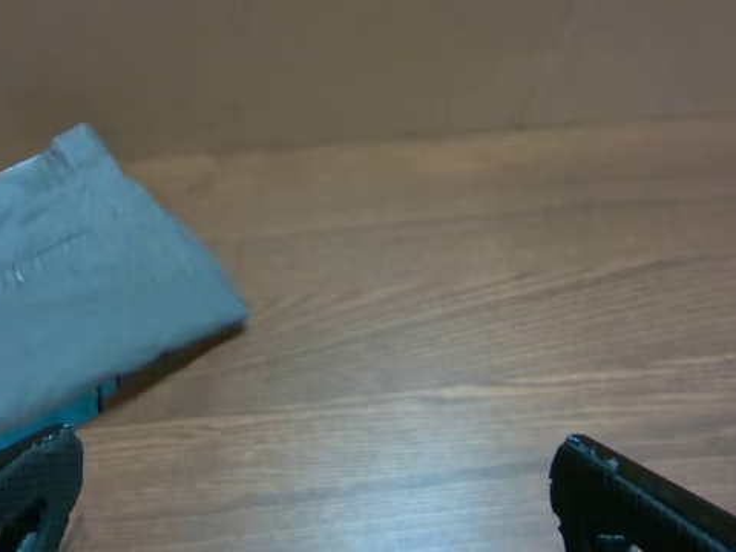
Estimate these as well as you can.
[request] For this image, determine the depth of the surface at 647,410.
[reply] 457 mm
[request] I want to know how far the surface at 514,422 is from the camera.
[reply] 438 mm
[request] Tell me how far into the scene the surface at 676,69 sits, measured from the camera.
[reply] 697 mm
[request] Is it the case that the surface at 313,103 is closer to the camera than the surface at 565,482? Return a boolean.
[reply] False
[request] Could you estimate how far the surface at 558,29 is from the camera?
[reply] 616 mm
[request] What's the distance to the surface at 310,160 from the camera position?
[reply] 650 mm
